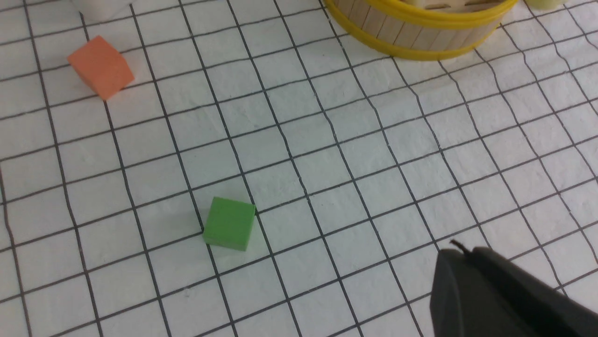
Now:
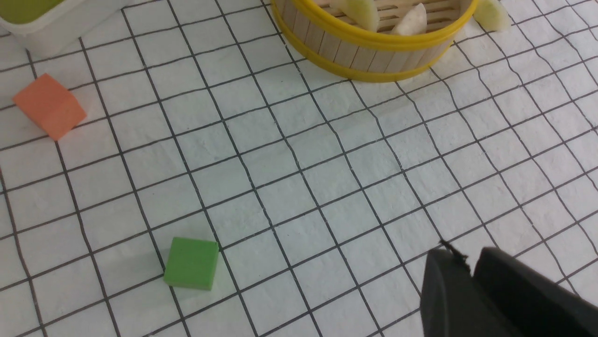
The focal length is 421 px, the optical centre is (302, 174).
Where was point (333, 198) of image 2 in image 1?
[368, 172]
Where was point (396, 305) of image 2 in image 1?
[425, 280]
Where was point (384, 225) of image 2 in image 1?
[418, 202]
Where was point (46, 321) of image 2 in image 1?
[90, 267]
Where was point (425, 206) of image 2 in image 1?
[461, 186]
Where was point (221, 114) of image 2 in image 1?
[262, 84]
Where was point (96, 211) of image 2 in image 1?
[140, 169]
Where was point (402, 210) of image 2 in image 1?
[437, 188]
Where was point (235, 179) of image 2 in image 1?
[273, 147]
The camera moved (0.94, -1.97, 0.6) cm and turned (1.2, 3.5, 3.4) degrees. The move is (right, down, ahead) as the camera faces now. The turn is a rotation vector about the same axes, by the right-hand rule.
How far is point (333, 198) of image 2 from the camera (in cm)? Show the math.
In image 1: (368, 172)
Lens distortion: small
Corrected for the turn = (368, 172) rotated by (-1.2, -3.5, -3.4) degrees = (342, 178)
Shift in y = 178 - 198 = -20 px
Pixels from centre = 178 - 174 = 4 px
Depth = (focal length * move down - pixels from centre * move ahead) / shift = (421 * (-1.97) - 4 * 0.6) / (-20) = (-829.37 - 2.4) / (-20) = -831.77 / (-20) = 41.6 cm
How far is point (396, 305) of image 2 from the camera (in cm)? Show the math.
In image 1: (425, 280)
Lens distortion: small
Corrected for the turn = (425, 280) rotated by (-1.2, -3.5, -3.4) degrees = (404, 281)
Shift in y = 281 - 305 = -24 px
Pixels from centre = 281 - 174 = 107 px
Depth = (focal length * move down - pixels from centre * move ahead) / shift = (421 * (-1.97) - 107 * 0.6) / (-24) = (-829.37 - 64.2) / (-24) = -893.57 / (-24) = 37.2 cm
